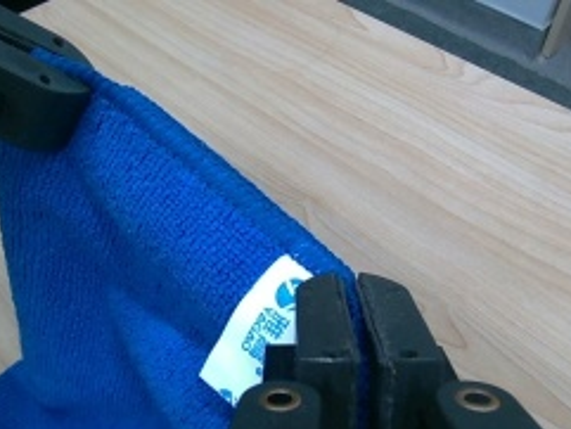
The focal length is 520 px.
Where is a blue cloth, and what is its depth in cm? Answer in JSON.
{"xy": [145, 233], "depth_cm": 11.3}
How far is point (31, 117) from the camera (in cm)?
12.5
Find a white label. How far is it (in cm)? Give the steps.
Location: (264, 321)
Opposite edges: (213, 386), (307, 273)
Span in the image = √((307 - 213)² + (386 - 273)²) = 147 px
Actual span ≈ 2.8 cm
Distance = focal length × actual span / span in the image = 520 × 2.8 / 147 = 9.9 cm
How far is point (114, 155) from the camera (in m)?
0.132
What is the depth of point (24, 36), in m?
0.130
